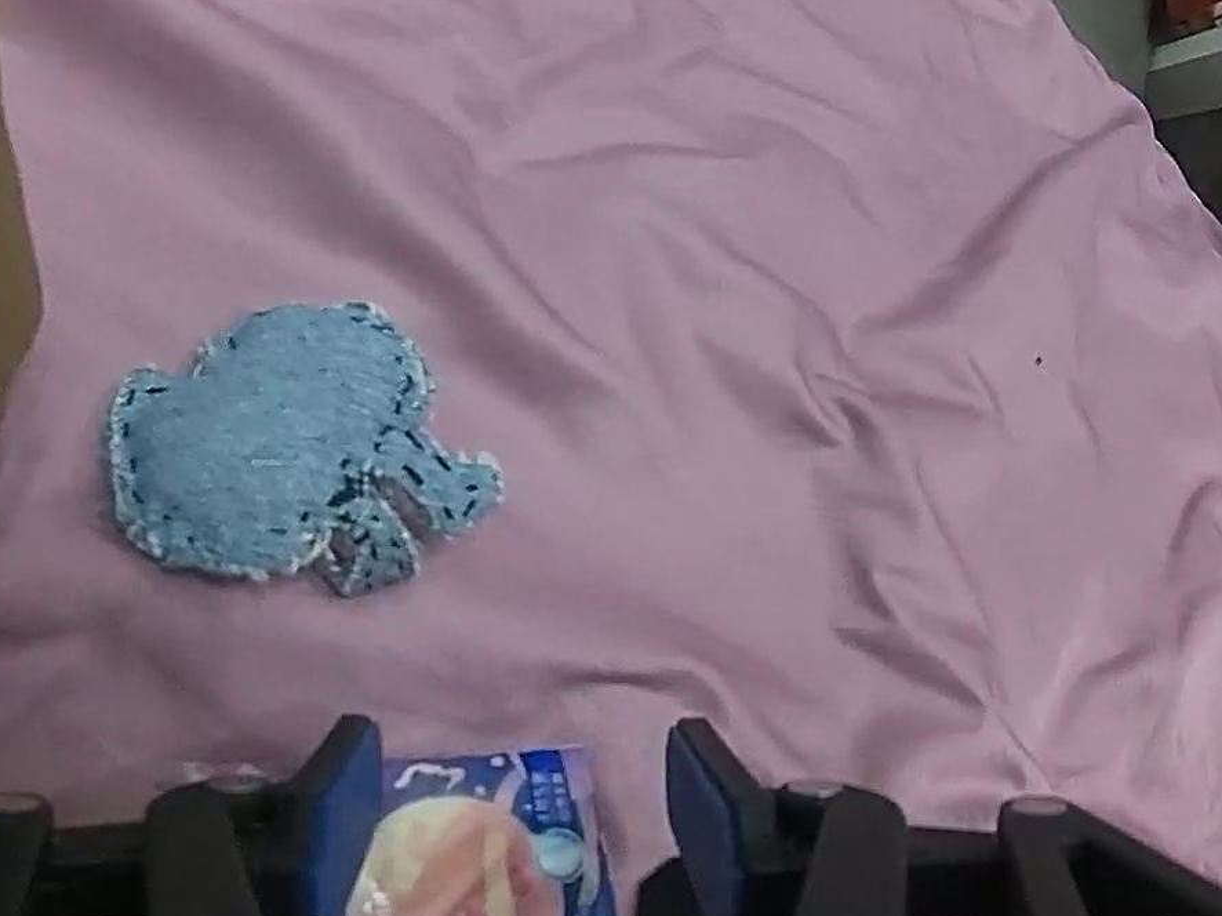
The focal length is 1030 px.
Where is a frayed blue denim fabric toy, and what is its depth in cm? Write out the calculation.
Location: (290, 453)
Edges: (132, 541), (430, 398)
Size in the image = √((430 − 132)² + (541 − 398)²) = 331 px
Physical size ≈ 5.8 cm
Depth = focal length × physical size ÷ size in the image = 1030 × 5.8 ÷ 331 = 18.0 cm
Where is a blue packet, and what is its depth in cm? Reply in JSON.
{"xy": [482, 907], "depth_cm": 15.8}
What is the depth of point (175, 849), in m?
0.084
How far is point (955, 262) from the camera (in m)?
0.293
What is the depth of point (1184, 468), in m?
0.320
